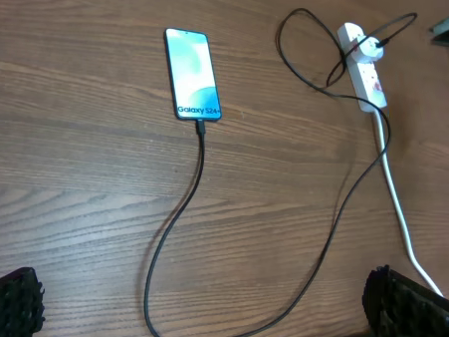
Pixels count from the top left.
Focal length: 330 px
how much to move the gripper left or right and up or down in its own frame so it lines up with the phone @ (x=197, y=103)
Right: 0.1 centimetres, down: 5.1 centimetres
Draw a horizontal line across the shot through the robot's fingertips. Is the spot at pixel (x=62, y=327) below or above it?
Below
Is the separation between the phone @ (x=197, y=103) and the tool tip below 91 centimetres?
Yes
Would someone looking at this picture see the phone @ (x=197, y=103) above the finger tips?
Yes
